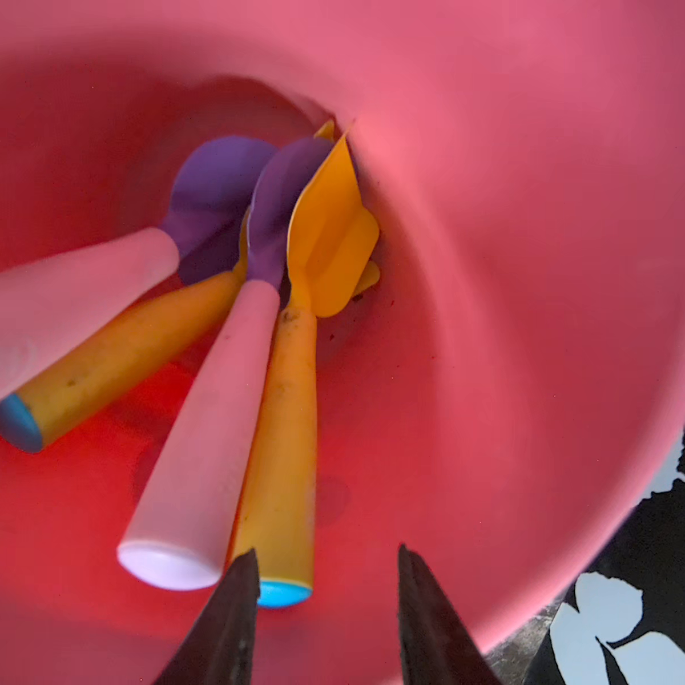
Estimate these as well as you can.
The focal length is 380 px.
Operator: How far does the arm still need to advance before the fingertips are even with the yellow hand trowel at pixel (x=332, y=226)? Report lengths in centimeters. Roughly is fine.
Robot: The gripper's remaining advance to be level with the yellow hand trowel at pixel (x=332, y=226) is 10 cm.
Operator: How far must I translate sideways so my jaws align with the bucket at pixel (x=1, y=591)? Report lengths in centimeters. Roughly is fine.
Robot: The left/right displacement of the bucket at pixel (x=1, y=591) relative to the tool tip is 8 cm to the left.
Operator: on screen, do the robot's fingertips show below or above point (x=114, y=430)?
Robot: In the camera image, the robot's fingertips are below point (x=114, y=430).
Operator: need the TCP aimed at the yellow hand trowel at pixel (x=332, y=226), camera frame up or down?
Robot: In the camera picture, the jaws need to travel toward the yellow hand trowel at pixel (x=332, y=226) by going up.
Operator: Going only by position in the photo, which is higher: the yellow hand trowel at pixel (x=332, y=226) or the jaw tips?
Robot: The yellow hand trowel at pixel (x=332, y=226) is higher in the photo.
